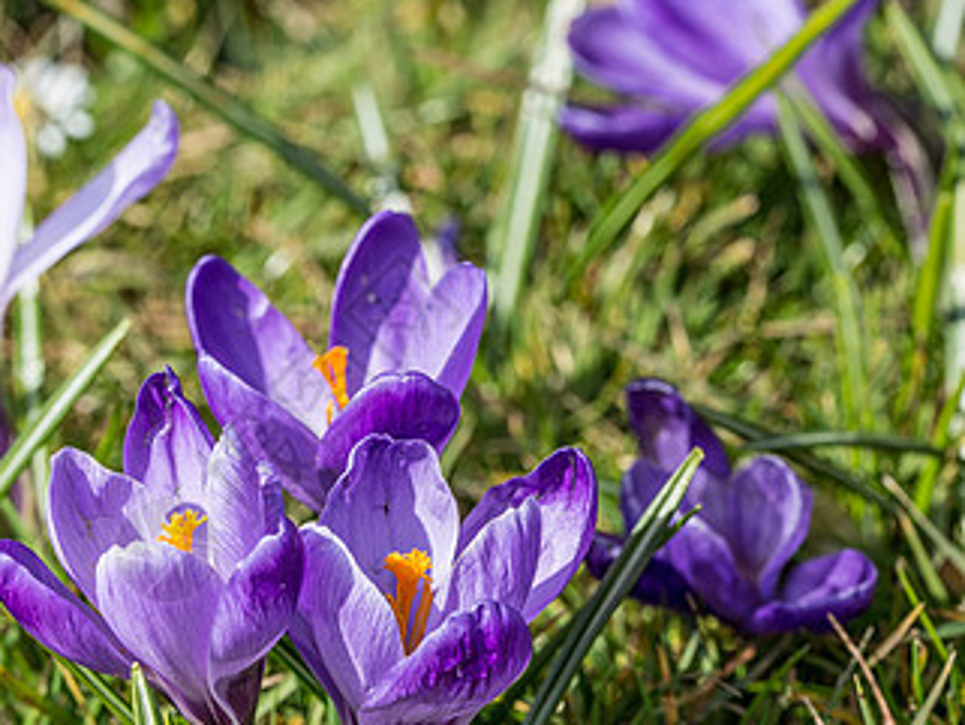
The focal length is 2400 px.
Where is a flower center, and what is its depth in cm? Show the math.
Location: (407, 594)
Edge pixels: (410, 552), (410, 654)
Size in pixels = 654 - 552 = 102 px
Actual size ≈ 1.6 cm
Depth = focal length · actual size / size in pixels = 2400 · 1.6 / 102 = 37.6 cm
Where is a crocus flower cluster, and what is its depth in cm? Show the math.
Location: (341, 570)
Edge pixels: (64, 654), (569, 449)
Size in pixels = √((569 - 64)² + (654 - 449)²) = 545 px
Actual size ≈ 8.7 cm
Depth = focal length · actual size / size in pixels = 2400 · 8.7 / 545 = 38.3 cm
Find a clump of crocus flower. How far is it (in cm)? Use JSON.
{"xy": [166, 576], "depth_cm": 36.2}
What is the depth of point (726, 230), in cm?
66.7
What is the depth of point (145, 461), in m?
0.40
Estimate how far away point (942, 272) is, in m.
0.55
